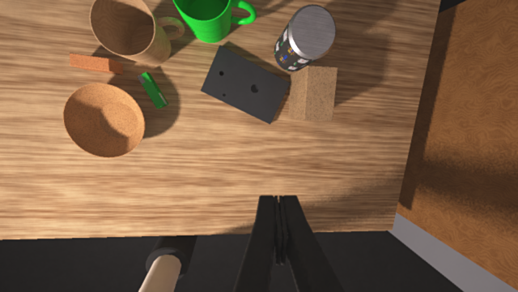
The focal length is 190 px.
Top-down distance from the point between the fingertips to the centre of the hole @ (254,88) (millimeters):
96 mm
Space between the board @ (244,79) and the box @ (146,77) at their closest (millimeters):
67 mm
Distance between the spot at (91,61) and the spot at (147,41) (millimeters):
93 mm
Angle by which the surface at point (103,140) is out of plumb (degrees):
43 deg
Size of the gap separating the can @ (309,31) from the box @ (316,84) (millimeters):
6 mm
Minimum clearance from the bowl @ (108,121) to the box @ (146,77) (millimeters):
24 mm
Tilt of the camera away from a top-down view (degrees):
13 deg
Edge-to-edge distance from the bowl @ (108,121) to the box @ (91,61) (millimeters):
22 mm
